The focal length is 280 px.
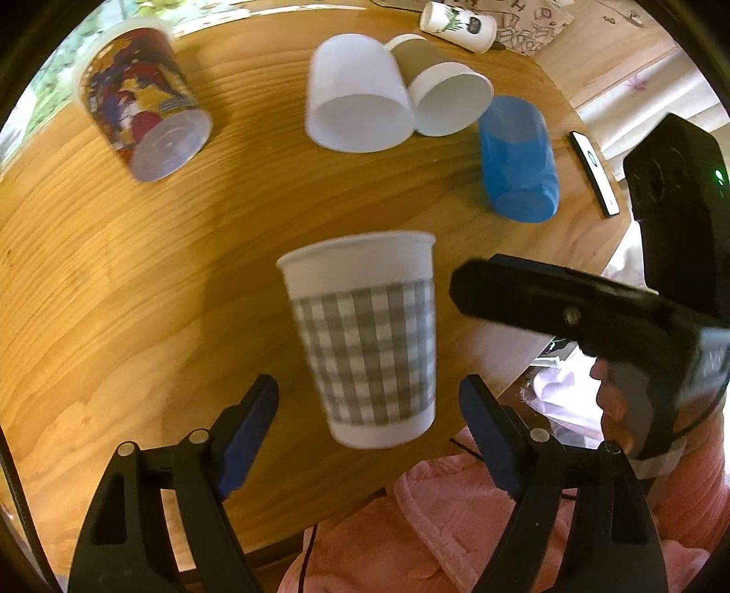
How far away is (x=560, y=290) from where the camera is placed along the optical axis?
0.061 meters

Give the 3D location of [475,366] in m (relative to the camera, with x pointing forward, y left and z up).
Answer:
(0.183, -0.077, -0.043)

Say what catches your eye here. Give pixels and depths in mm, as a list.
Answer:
- brown-sleeved cup (442, 100): 160 mm

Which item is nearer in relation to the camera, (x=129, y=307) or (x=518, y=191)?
(x=129, y=307)

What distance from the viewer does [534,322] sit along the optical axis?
67 millimetres

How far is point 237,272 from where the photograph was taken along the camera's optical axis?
0.468 ft

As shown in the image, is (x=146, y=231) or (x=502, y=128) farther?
(x=502, y=128)

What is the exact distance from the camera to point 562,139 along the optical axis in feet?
0.944

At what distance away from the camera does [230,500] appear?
123 mm

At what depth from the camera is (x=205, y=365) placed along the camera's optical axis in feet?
0.430

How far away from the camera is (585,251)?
256 millimetres

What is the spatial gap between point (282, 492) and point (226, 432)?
0.092 meters

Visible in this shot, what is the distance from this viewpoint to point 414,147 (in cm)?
18.9

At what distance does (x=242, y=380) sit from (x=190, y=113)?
0.150 metres

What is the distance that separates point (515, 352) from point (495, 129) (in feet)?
0.580

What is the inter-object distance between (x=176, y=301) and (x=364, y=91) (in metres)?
0.154

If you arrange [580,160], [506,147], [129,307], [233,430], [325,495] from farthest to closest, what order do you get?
[580,160]
[506,147]
[325,495]
[129,307]
[233,430]

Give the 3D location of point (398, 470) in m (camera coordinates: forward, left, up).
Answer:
(0.157, -0.021, -0.106)
